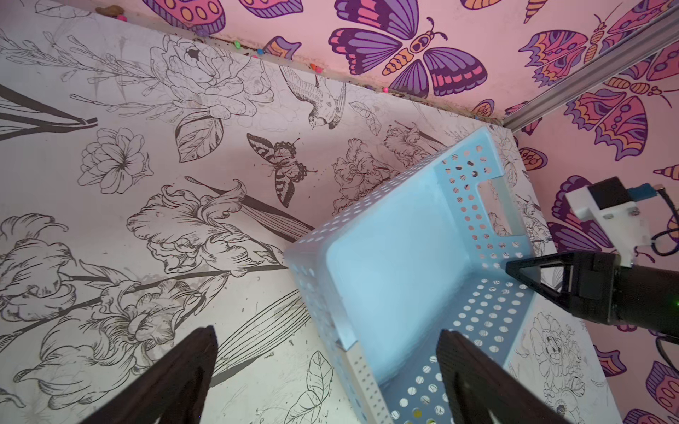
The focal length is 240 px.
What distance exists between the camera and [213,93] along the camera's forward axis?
28.7 cm

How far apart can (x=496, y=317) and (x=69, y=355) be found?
0.401 m

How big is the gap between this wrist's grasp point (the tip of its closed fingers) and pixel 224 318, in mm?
163

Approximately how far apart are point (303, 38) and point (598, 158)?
606 millimetres

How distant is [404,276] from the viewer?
30.4 cm

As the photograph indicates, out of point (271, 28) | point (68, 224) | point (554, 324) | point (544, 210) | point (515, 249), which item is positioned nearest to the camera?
point (68, 224)

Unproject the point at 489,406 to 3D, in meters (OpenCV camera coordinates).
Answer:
(0.046, 0.053, 0.068)

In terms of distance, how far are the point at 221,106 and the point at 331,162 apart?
0.486 feet

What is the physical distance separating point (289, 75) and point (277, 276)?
263 mm

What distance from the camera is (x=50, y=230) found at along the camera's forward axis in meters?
0.193

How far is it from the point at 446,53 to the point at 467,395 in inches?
18.62

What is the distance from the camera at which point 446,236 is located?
35.5cm

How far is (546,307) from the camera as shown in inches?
16.49

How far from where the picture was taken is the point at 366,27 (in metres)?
0.349

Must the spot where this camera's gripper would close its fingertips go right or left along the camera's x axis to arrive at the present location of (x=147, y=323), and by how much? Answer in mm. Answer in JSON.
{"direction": "left", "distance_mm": 151}

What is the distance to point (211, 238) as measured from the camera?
0.779 ft

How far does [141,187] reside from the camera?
228mm

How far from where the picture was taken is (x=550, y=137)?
1.776ft

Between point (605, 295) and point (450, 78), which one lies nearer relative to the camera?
point (605, 295)

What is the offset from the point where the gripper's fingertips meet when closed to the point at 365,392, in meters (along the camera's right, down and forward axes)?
(0.025, 0.066, 0.065)

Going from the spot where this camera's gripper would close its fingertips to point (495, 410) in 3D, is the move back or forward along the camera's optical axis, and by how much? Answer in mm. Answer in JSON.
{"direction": "back", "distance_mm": 30}

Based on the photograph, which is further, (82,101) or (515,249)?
(515,249)

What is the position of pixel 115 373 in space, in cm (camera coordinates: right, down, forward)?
(-16.3, 12.0, 18.3)

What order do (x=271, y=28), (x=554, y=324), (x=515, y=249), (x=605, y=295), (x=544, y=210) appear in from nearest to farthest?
1. (x=605, y=295)
2. (x=515, y=249)
3. (x=271, y=28)
4. (x=554, y=324)
5. (x=544, y=210)

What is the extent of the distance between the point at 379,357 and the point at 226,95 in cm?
33.8

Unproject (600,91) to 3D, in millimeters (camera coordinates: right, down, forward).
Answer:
(542, -216, 472)

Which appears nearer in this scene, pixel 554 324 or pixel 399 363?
pixel 399 363
